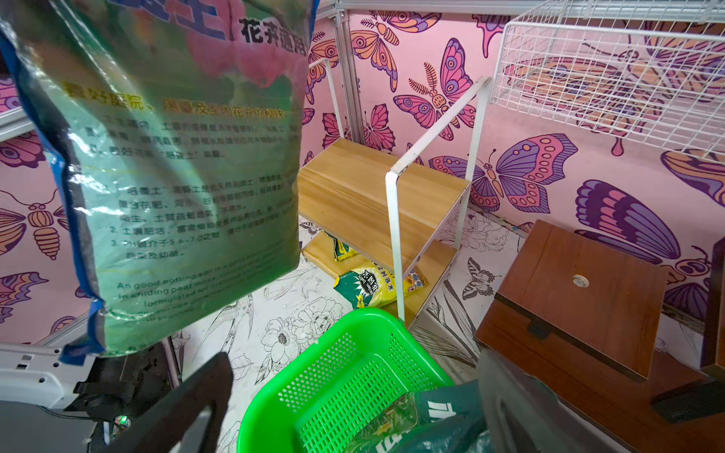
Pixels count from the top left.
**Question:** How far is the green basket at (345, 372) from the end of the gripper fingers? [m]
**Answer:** 0.40 m.

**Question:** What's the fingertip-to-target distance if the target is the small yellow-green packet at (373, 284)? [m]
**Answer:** 0.39 m.

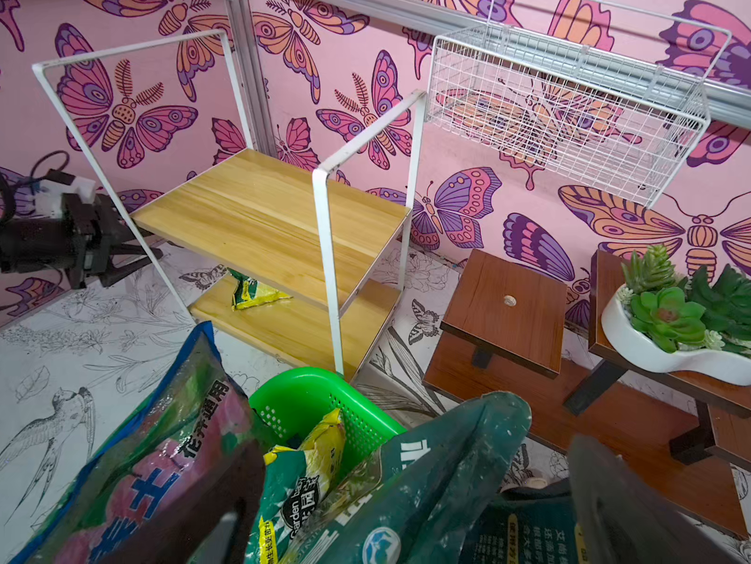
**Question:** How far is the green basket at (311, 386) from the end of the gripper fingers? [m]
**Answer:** 0.34 m.

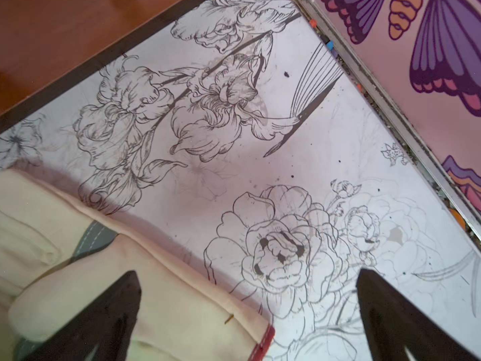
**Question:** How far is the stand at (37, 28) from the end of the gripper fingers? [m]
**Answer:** 0.29 m.

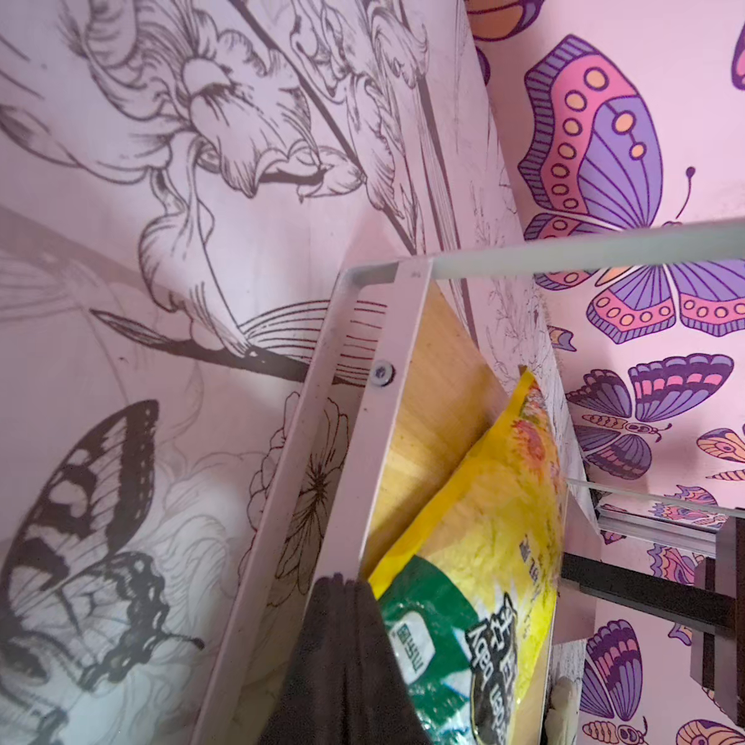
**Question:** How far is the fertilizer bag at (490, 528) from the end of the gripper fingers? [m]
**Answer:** 0.06 m.

